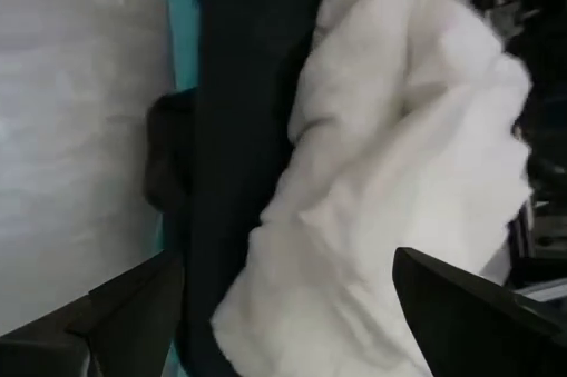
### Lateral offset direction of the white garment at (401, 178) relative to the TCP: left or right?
right

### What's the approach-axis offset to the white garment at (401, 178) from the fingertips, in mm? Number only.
57

